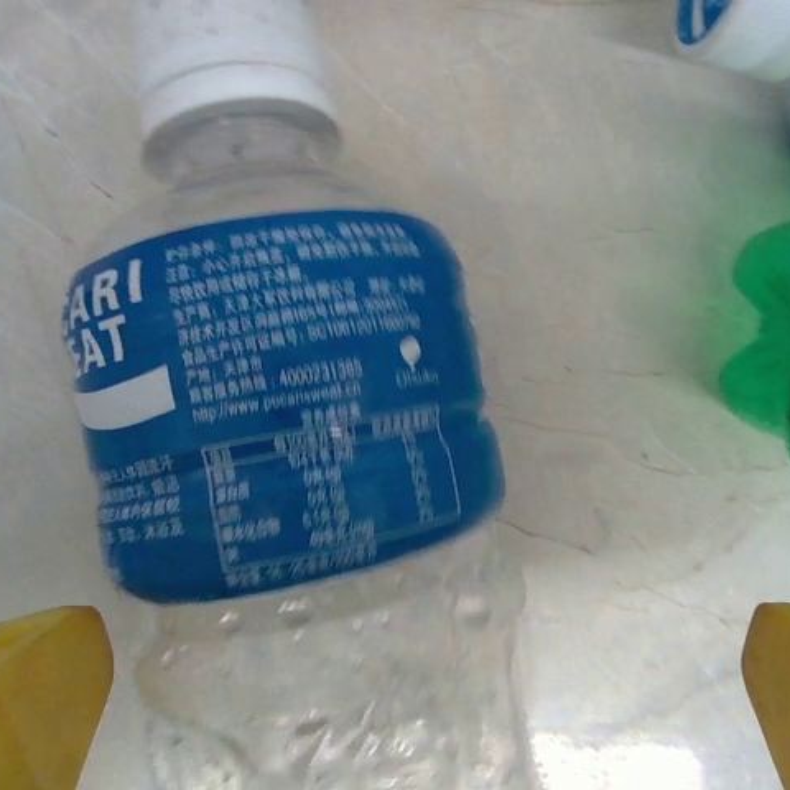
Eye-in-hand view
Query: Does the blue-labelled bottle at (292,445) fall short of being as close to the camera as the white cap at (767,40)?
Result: no
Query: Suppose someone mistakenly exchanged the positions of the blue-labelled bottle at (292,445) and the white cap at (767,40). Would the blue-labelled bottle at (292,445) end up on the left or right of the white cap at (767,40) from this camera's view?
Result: right
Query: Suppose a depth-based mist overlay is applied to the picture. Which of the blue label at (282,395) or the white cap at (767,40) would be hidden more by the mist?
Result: the white cap
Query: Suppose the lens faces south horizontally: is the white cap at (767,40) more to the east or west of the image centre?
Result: west
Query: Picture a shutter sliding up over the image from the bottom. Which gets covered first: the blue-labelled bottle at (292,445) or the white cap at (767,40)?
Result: the blue-labelled bottle
